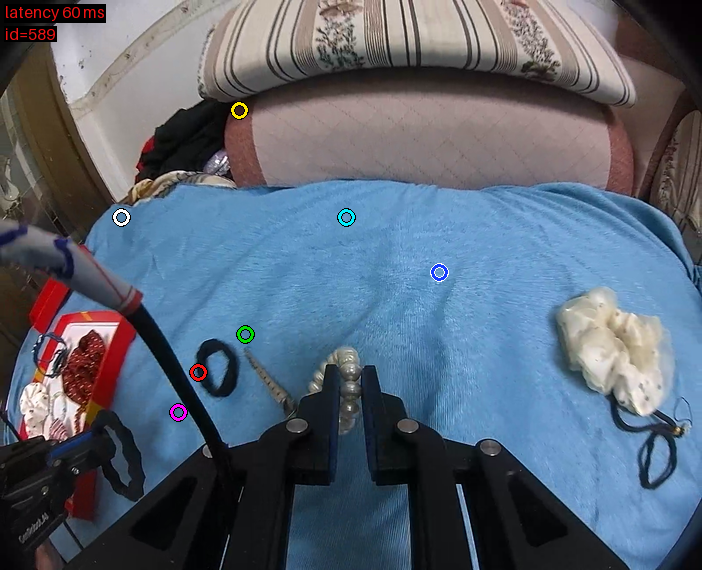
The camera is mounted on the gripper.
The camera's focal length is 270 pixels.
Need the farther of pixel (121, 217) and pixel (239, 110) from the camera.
Pixel (121, 217)
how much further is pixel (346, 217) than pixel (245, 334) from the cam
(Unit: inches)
About 3.4 inches
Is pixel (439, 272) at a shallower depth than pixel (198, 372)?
No
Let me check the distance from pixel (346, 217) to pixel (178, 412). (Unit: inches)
About 10.9 inches
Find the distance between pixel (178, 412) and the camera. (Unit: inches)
About 7.3 inches
